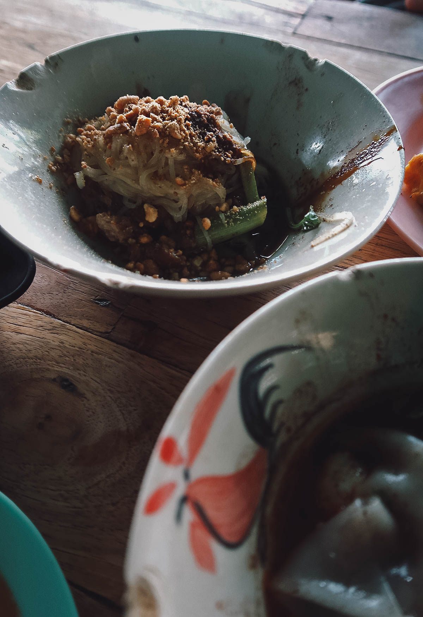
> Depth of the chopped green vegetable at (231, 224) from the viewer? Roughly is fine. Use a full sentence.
Judging by eye, the chopped green vegetable at (231, 224) is 23cm from the camera.
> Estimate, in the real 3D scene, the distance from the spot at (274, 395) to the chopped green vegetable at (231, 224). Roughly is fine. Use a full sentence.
The estimated distance from the chopped green vegetable at (231, 224) to the spot at (274, 395) is 11cm.
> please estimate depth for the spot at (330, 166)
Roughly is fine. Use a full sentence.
The spot at (330, 166) lies at roughly 23cm from the camera.
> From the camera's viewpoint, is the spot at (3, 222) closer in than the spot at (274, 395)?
no
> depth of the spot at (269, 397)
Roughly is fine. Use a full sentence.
The camera depth at the spot at (269, 397) is 13cm.
